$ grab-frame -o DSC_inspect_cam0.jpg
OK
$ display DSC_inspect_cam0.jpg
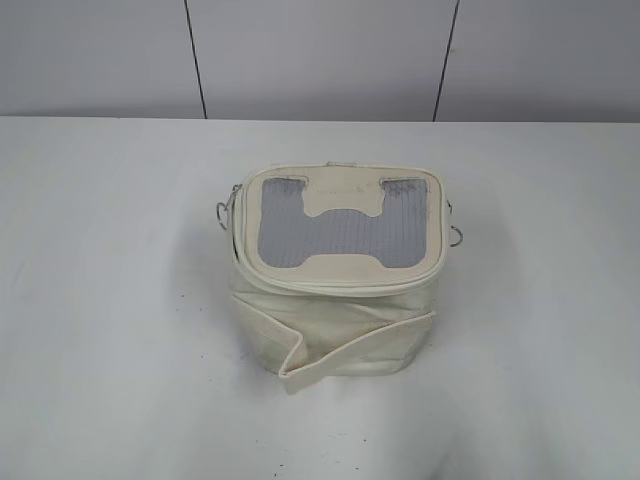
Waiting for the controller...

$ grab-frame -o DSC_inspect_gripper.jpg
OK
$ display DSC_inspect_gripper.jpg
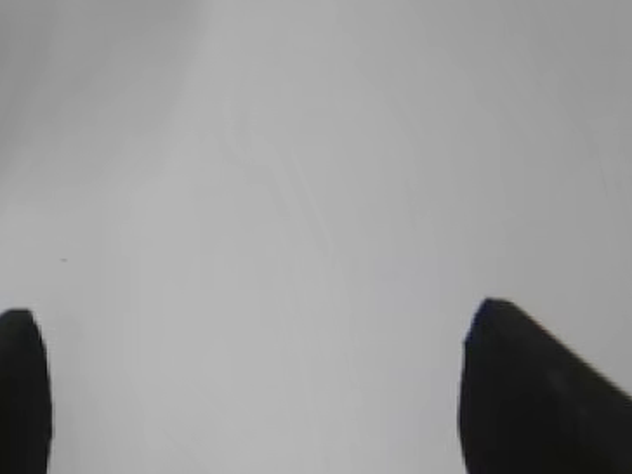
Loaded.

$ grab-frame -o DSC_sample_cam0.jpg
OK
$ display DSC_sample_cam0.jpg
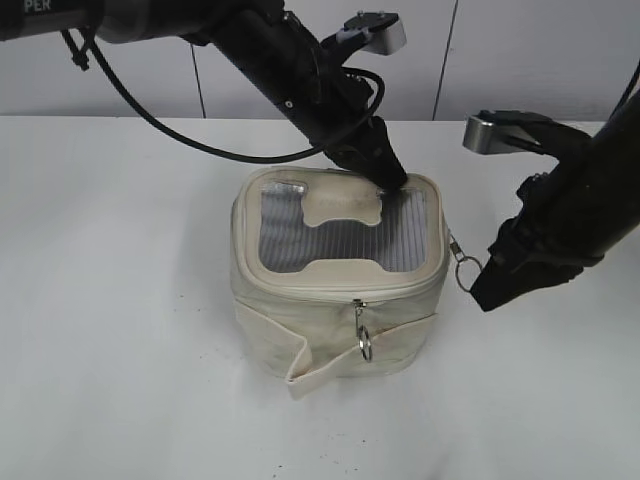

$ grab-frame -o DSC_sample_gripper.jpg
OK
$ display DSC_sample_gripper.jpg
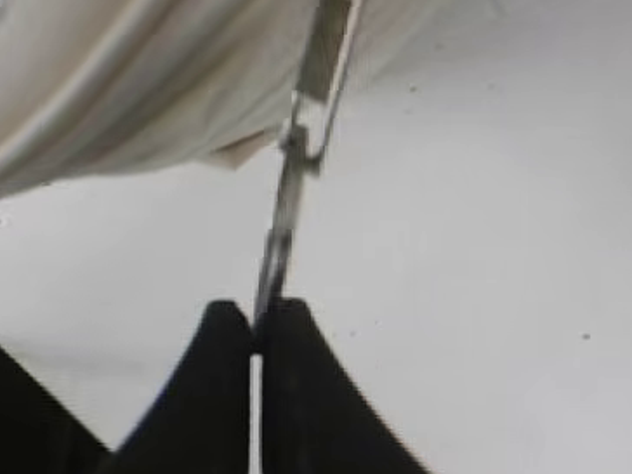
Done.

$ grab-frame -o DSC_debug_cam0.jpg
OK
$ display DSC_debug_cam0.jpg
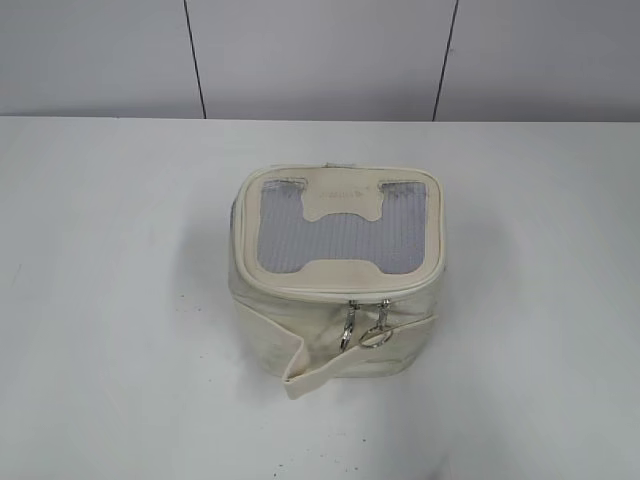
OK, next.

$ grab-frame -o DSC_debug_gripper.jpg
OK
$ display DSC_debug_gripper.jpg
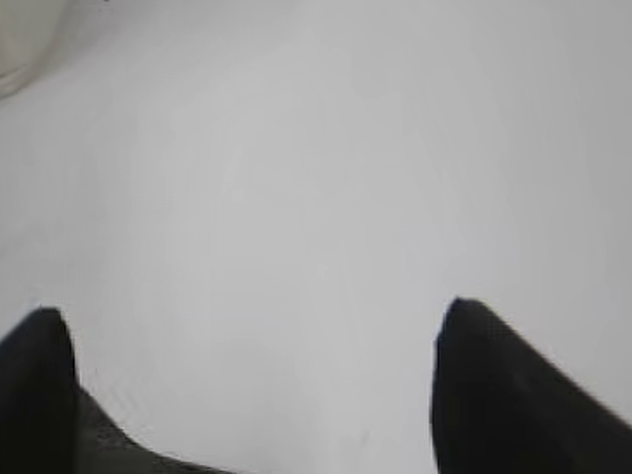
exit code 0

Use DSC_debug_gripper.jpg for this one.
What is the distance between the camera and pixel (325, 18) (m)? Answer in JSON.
{"estimate_m": 0.44}

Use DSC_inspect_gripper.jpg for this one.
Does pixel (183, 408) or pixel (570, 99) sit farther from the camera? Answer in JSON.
{"estimate": "pixel (570, 99)"}

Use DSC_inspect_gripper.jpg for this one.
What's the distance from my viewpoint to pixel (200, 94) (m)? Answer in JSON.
{"estimate_m": 0.45}

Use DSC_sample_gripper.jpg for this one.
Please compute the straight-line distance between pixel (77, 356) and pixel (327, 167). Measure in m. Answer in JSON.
{"estimate_m": 0.10}

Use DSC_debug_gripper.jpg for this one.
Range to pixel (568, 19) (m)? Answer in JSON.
{"estimate_m": 0.44}

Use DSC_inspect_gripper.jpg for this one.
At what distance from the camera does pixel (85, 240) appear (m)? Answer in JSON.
{"estimate_m": 0.40}

